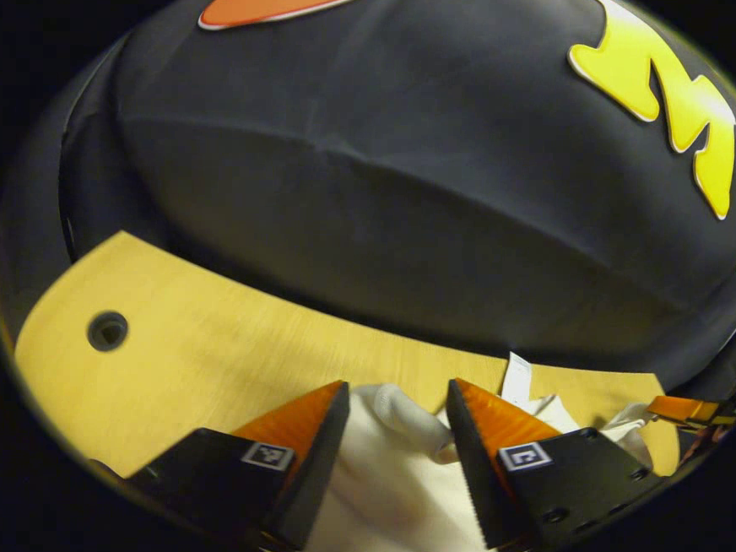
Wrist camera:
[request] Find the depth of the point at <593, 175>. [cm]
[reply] ~14.7 cm
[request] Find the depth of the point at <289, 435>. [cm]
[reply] ~8.6 cm
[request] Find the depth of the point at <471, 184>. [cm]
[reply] ~18.1 cm
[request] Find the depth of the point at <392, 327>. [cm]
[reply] ~28.5 cm
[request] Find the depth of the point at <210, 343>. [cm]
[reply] ~19.4 cm
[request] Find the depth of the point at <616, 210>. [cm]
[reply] ~15.6 cm
